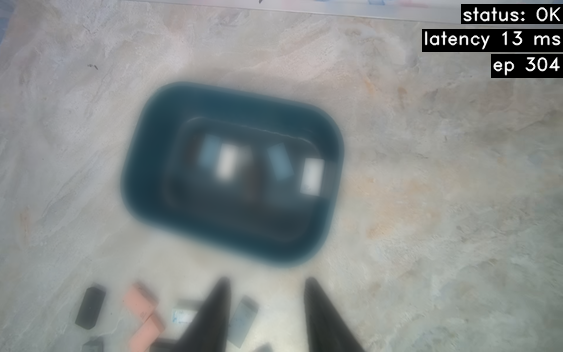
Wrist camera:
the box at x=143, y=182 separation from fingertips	234 millimetres
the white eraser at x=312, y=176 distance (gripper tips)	175 millimetres
